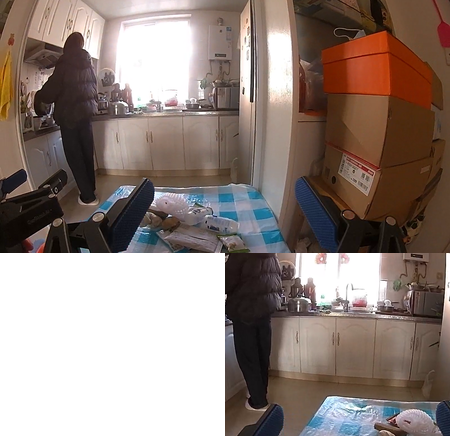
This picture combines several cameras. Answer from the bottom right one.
[INFO] the point at (239, 334) camera depth: 1.23m.
[INFO] range the point at (262, 307) to the point at (307, 285): 1.17m.
[INFO] the point at (340, 380) camera range: 2.06m.
[INFO] estimated depth of the point at (307, 285): 2.25m.
